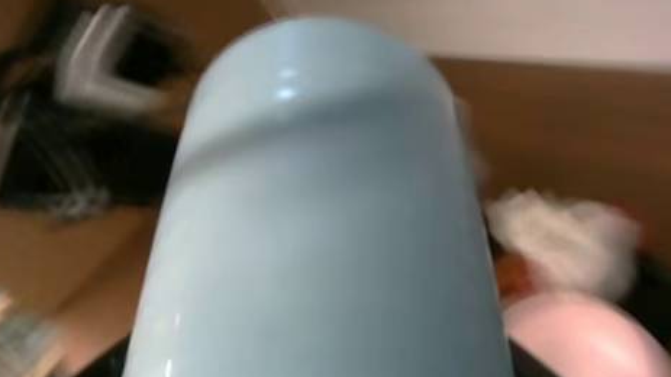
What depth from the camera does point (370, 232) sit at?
0.234ft

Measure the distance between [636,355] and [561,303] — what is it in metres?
0.06

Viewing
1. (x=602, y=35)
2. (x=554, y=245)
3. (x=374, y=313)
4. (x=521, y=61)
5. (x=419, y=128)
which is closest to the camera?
(x=374, y=313)

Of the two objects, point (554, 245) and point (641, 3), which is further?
point (641, 3)

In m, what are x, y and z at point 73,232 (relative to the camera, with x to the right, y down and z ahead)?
(-0.518, 0.088, 0.898)

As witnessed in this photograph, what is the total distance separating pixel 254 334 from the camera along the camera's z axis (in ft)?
0.21

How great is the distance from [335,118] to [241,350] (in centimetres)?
4.0

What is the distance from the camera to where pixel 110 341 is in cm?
74.9

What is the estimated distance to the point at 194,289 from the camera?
0.07 meters

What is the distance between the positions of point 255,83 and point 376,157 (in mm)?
28

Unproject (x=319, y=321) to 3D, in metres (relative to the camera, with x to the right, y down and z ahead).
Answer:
(-0.002, 0.018, 0.064)

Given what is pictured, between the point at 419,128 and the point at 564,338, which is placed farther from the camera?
the point at 564,338

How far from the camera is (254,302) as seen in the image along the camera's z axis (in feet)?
0.21

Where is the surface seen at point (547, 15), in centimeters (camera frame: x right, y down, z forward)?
(27.4, -22.5, 61.9)

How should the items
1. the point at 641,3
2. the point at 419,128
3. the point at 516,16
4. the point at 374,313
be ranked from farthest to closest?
1. the point at 516,16
2. the point at 641,3
3. the point at 419,128
4. the point at 374,313

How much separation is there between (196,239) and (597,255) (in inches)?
16.47

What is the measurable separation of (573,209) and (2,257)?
3.039 ft

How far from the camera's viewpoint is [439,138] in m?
0.09

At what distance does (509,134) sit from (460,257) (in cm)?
58.8

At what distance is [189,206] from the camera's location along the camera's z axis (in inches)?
3.19

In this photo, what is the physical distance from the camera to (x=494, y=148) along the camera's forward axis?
0.62 metres

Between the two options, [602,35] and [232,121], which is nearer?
[232,121]

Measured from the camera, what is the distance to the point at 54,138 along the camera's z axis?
0.744 ft
